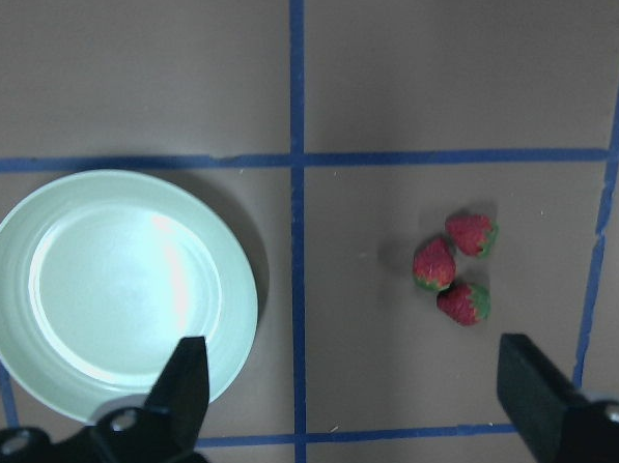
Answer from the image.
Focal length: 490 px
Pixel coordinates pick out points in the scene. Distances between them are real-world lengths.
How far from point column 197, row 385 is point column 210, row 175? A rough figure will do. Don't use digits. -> nine inches
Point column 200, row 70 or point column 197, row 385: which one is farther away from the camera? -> point column 200, row 70
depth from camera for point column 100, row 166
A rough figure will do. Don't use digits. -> fourteen inches
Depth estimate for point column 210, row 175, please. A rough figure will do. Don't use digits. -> fourteen inches
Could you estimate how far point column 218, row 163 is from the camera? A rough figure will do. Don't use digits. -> fourteen inches
